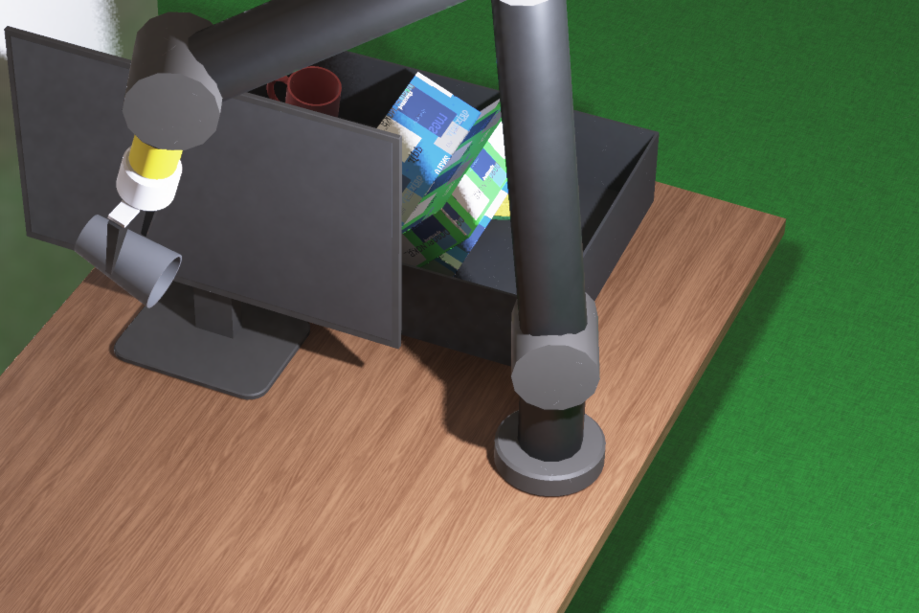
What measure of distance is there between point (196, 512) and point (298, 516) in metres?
0.12

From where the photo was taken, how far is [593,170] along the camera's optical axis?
3879 millimetres

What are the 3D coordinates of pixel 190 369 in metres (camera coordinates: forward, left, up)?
(3.579, 0.347, -0.081)

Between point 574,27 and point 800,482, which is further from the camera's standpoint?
point 574,27

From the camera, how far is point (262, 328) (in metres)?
3.64

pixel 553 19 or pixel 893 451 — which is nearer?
pixel 553 19

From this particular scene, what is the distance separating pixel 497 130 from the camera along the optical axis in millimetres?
3694

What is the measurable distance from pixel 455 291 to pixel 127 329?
1.433ft

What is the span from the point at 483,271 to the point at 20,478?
0.70 m

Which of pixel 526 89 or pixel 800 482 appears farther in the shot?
pixel 800 482

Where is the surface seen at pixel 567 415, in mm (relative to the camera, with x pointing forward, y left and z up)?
(3379, -131, -132)

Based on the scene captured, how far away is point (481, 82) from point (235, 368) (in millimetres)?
1839

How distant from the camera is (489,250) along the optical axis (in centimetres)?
378.2

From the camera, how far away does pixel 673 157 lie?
5.15 meters

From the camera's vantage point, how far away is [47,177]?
3.57 m

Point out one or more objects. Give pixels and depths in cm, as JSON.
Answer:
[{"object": "monitor", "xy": [234, 217], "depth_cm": 347.4}]

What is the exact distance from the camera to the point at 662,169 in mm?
5125

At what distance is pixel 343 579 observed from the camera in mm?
3315
